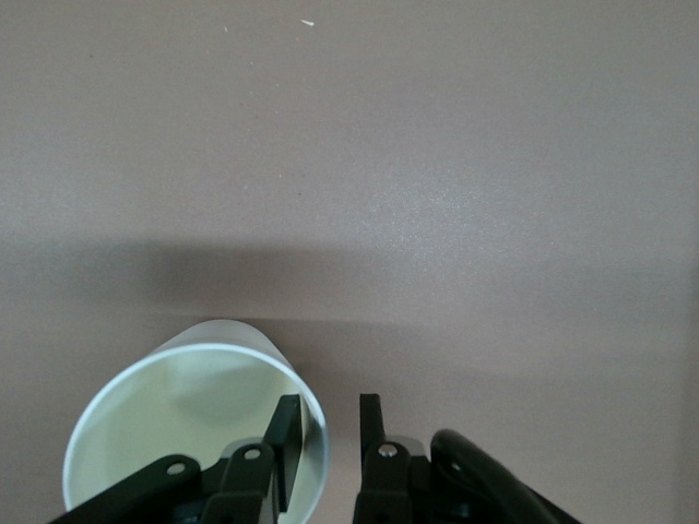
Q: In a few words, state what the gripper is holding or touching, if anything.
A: No clear grip; jaws straddle a white cup's rim
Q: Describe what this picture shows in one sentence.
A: A black two-fingered gripper is open at the rim of a white cup, against a plain greyish-beige surface with a few tiny specks.
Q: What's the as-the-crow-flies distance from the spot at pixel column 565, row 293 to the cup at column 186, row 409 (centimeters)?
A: Looks like 19.7 cm.
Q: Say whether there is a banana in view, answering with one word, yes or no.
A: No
